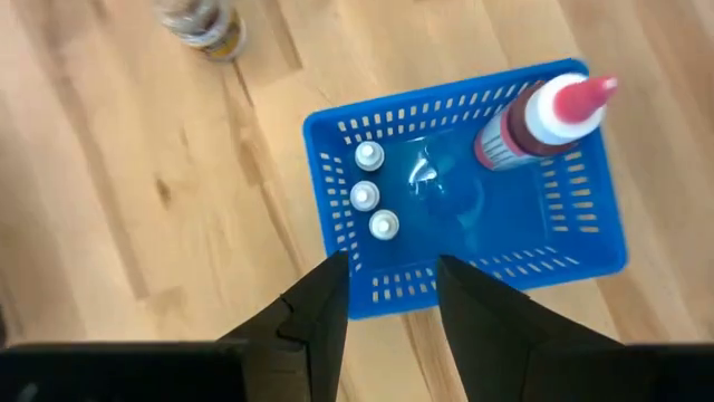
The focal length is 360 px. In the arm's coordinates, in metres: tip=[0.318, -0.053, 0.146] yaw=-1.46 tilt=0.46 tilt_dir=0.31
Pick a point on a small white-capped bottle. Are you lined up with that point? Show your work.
Small white-capped bottle: at (383, 221)
Spot straight below the gripper: (395, 254)
Gap right in the picture ≈ -0.007 m
Gap up in the picture ≈ 0.020 m
Picture right, in the arm's axes = (cos(yaw), sin(yaw)) = (cos(-1.46), sin(-1.46)) = (0.111, -0.994)
Picture up, in the arm's axes = (-sin(yaw), cos(yaw)) = (0.994, 0.111)
Move = gap right × picture right + gap up × picture up = -0.007 × (0.111, -0.994) + 0.020 × (0.994, 0.111) = (0.019, 0.009) m
Target = tip + move = (0.318, -0.053) + (0.019, 0.009) = (0.337, -0.044) m
Distance to move = √(0.019² + 0.009²) = 0.021 m
Lined up (within 0.02 m)? 0.021 ≥ 0.02, so no
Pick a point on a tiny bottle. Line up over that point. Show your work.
Tiny bottle: at (365, 191)
Spot straight below the gripper: (395, 254)
Gap right in the picture ≈ -0.017 m
Gap up in the picture ≈ 0.037 m
Picture right, in the arm's axes = (cos(yaw), sin(yaw)) = (cos(-1.46), sin(-1.46)) = (0.111, -0.994)
Picture up, in the arm's axes = (-sin(yaw), cos(yaw)) = (0.994, 0.111)
Move = gap right × picture right + gap up × picture up = -0.017 × (0.111, -0.994) + 0.037 × (0.994, 0.111) = (0.035, 0.021) m
Target = tip + move = (0.318, -0.053) + (0.035, 0.021) = (0.353, -0.032) m
Distance to move = √(0.035² + 0.021²) = 0.041 m
Already lined up (within 0.02 m)? 0.041 ≥ 0.02, so no
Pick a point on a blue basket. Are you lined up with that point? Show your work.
Blue basket: at (524, 221)
Spot straight below the gripper: (395, 254)
Gap right in the picture ≈ 0.086 m
Gap up in the picture ≈ 0.022 m
Picture right, in the arm's axes = (cos(yaw), sin(yaw)) = (cos(-1.46), sin(-1.46)) = (0.111, -0.994)
Picture up, in the arm's axes = (-sin(yaw), cos(yaw)) = (0.994, 0.111)
Move = gap right × picture right + gap up × picture up = 0.086 × (0.111, -0.994) + 0.022 × (0.994, 0.111) = (0.031, -0.083) m
Target = tip + move = (0.318, -0.053) + (0.031, -0.083) = (0.349, -0.136) m
Distance to move = √(0.031² + (-0.083)²) = 0.089 m
Lined up (within 0.02 m)? 0.089 ≥ 0.02, so no
